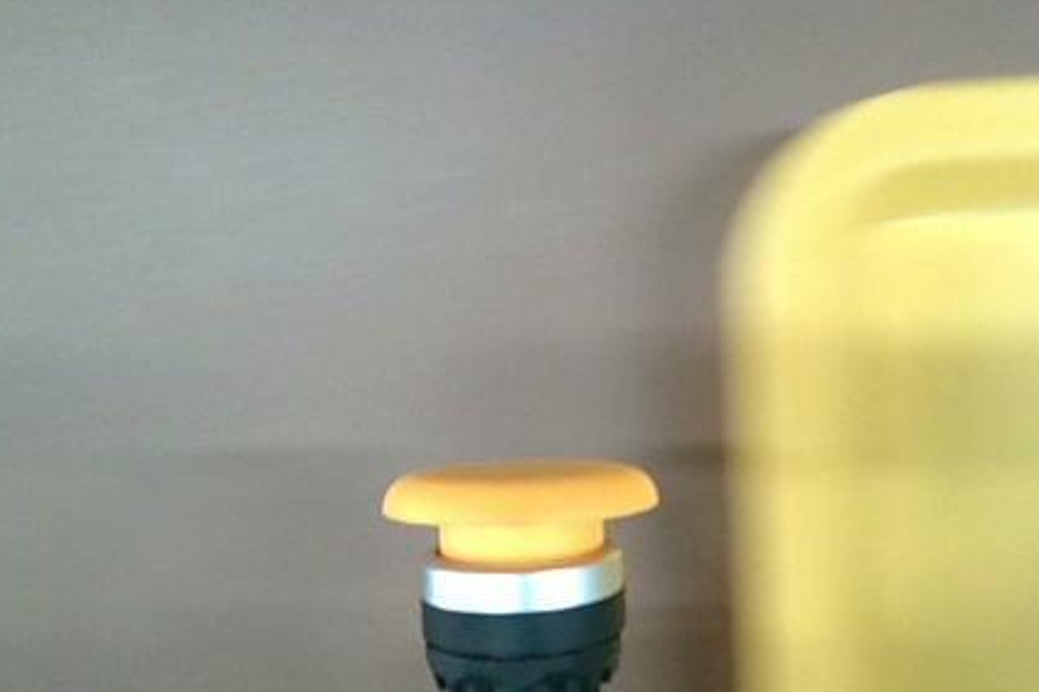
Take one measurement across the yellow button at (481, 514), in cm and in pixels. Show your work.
Actual size ≈ 3.4 cm
Edge pixels: (387, 514), (626, 514)
Apparent size = 626 − 387 = 239 px
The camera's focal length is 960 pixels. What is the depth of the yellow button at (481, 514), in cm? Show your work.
Distance from the camera = focal length × actual size / apparent size = 960 × 3.4 / 239 = 13.7 cm
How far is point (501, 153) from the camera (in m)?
0.220
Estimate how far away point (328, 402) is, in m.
0.231
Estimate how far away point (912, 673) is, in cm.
23.8
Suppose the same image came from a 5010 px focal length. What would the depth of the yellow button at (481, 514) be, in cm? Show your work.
Distance from the camera = focal length × actual size / apparent size = 5010 × 3.4 / 239 = 71.3 cm
